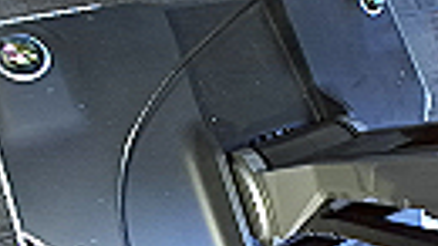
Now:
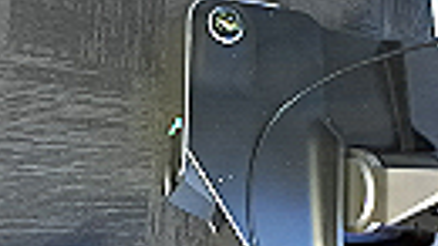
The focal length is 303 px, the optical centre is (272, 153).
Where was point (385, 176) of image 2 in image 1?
[266, 183]
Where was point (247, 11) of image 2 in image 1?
[53, 26]
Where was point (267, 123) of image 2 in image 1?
[125, 156]
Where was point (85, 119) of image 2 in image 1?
out of view
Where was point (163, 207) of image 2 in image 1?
out of view
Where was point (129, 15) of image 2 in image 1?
out of view
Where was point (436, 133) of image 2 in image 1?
[350, 84]
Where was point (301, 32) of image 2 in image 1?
[136, 27]
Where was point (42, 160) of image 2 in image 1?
out of view
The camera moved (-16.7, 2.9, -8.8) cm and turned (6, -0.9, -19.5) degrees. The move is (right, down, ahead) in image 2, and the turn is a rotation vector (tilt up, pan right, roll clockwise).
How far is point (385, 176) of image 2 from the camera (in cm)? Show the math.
In image 1: (266, 183)
Lens distortion: small
With the camera's turn undone = (266, 183) rotated by (-6, 0.9, 19.5) degrees = (255, 212)
Parallax in x = 255 - 385 = -130 px
Pixels from centre = 255 - 272 = -17 px
Depth = (focal length · move right - pixels from centre · move ahead) / parallax = (303 · (-16.7) - (-17) · (-8.8)) / (-130) = (-5060.1 - 149.6) / (-130) = -5209.7 / (-130) = 40.1 cm
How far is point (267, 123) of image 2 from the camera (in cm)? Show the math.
In image 1: (125, 156)
Lens distortion: small
With the camera's turn undone = (125, 156) rotated by (-6, 0.9, 19.5) degrees = (133, 139)
Parallax in x = 133 - 267 = -134 px
Pixels from centre = 133 - 272 = -139 px
Depth = (focal length · move right - pixels from centre · move ahead) / parallax = (303 · (-16.7) - (-139) · (-8.8)) / (-134) = (-5060.1 - 1223.2) / (-134) = -6283.3 / (-134) = 46.9 cm
